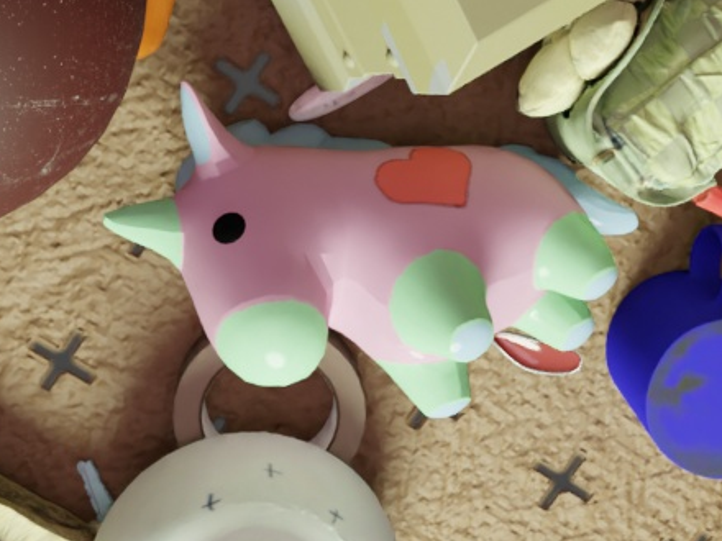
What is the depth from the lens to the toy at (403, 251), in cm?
69.1
